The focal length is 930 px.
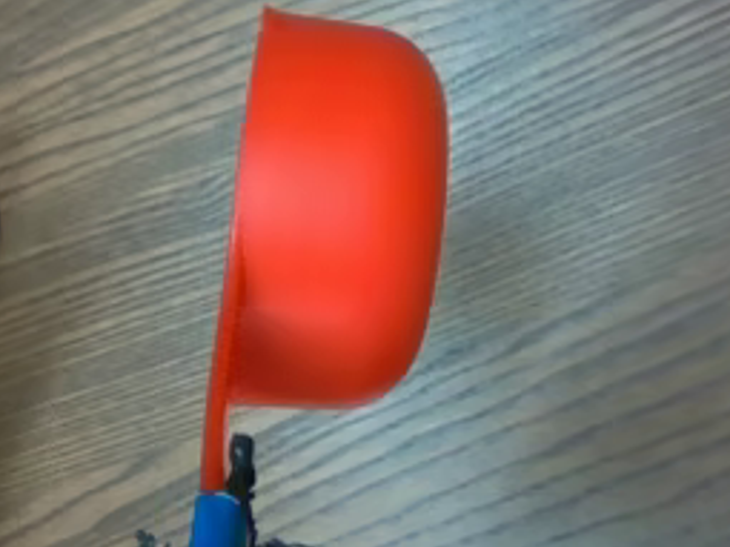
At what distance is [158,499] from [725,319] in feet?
0.698

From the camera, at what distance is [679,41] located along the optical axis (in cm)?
32.5

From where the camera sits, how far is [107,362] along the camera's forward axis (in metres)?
0.357

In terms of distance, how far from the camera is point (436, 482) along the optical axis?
34.0 centimetres

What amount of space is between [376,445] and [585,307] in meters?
0.088

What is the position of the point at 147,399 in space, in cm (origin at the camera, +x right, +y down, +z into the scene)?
(-8.5, 4.9, 35.5)

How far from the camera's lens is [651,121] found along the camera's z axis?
1.074ft

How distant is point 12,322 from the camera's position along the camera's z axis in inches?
14.27

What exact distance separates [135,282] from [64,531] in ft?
0.345

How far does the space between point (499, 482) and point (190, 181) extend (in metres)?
0.157

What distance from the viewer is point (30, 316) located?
36.2cm

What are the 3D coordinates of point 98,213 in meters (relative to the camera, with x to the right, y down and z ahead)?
(-0.105, -0.024, 0.356)

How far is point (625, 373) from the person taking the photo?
0.330 metres

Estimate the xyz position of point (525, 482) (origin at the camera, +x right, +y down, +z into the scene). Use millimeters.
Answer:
(54, 73, 335)

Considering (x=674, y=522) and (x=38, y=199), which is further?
(x=38, y=199)

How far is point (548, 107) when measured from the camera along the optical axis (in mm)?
332

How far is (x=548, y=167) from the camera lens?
33.2 cm

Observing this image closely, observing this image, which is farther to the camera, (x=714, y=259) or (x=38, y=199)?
(x=38, y=199)

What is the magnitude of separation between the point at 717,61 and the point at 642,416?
0.121 metres

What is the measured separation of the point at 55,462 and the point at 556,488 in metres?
0.191
